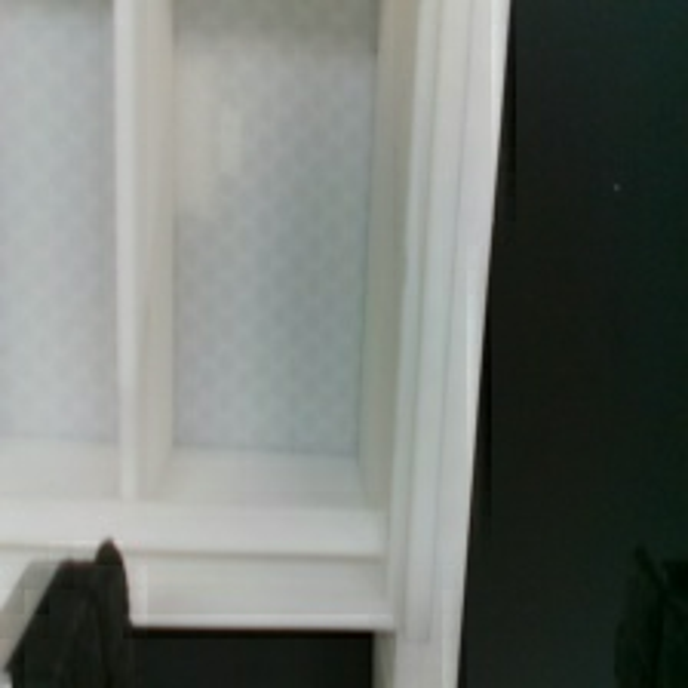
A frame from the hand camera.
Prompt: Where along the depth axis is pixel x=121, y=161, counting from the camera? No need to be exact. Write numbers in words.
Response: Eleven centimetres.

Prompt: Where along the depth axis is pixel x=327, y=277, counting from the camera? No need to be exact. Write numbers in words.
Response: Sixteen centimetres.

Prompt: Where along the depth axis is pixel x=148, y=268, counting from the camera? No need to be exact. Write numbers in words.
Response: Thirteen centimetres.

Prompt: Where along the depth axis is pixel x=434, y=535, counting from the camera? No need to be exact. Write numbers in words.
Response: Eleven centimetres.

